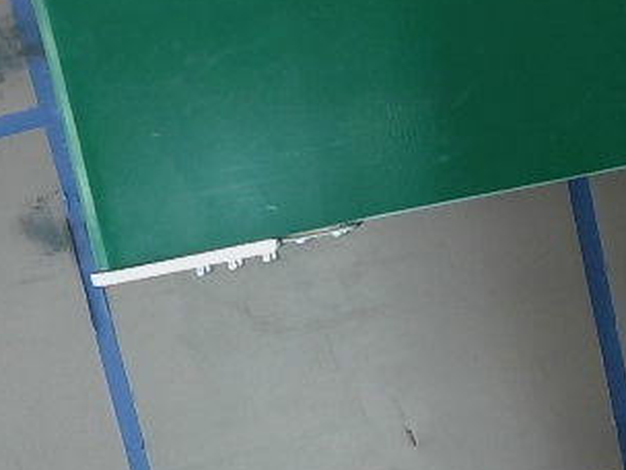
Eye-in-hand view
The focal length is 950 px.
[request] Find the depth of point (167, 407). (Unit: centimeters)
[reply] 48.4 cm
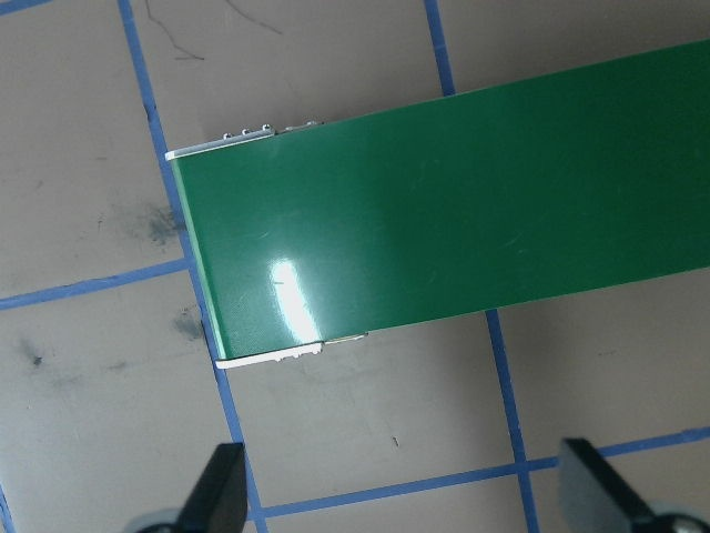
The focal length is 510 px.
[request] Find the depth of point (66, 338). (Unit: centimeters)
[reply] 45.8 cm
